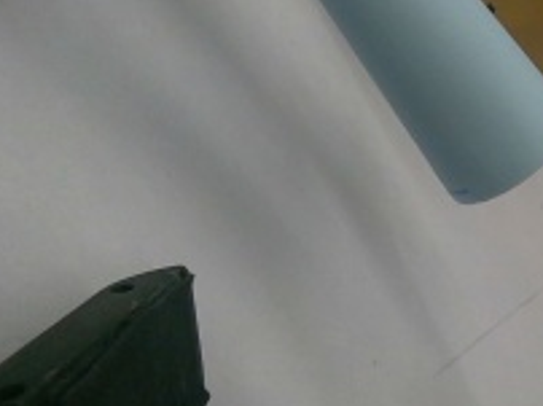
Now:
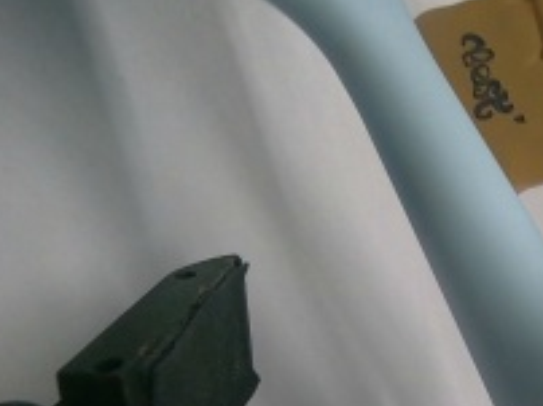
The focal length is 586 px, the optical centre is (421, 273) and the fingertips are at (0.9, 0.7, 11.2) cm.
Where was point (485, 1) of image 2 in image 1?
out of view
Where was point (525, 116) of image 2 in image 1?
[495, 5]
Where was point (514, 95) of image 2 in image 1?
out of view
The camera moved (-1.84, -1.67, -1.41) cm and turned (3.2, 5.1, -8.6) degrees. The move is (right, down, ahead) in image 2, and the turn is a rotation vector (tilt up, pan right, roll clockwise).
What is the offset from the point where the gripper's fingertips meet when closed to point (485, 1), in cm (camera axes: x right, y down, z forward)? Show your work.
In image 1: out of view, so can't triangulate
Depth by eye ≈ 21.2 cm
Right of the camera = (x - centre x) * depth / focal length = (485 - 421) * 21.2 / 586 = 2.3 cm
Down from the camera = (y - centre y) * depth / focal length = (1 - 273) * 21.2 / 586 = -9.8 cm
Offset = (right, down, depth) - fingertips = (2.3, -9.8, 21.2) - (0.9, 0.7, 11.2) = (1.4, -10.5, 10.0) cm
If I closed now, would that point be between the fingertips? no
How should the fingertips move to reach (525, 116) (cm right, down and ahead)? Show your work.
In image 1: (495, 5)
Lens distortion: small
With the camera's turn undone = (495, 5) rotated by (-3.2, -5.1, 8.6) degrees = (477, 56)
Shift in y = 56 - 116 = -60 px
Pixels from centre = 56 - 273 = -217 px
Depth = (focal length * move down - pixels from centre * move ahead) / shift = (586 * (-1.67) - (-217) * (-1.41)) / (-60) = (-978.62 - 305.97) / (-60) = -1284.59 / (-60) = 21.4 cm
Right of the camera = (x - centre x) * depth / focal length = (525 - 421) * 21.4 / 586 = 3.8 cm
Down from the camera = (y - centre y) * depth / focal length = (116 - 273) * 21.4 / 586 = -5.7 cm
Offset = (right, down, depth) - fingertips = (3.8, -5.7, 21.4) - (0.9, 0.7, 11.2) = (2.9, -6.4, 10.2) cm
If I closed now, would that point be between the fingertips? no
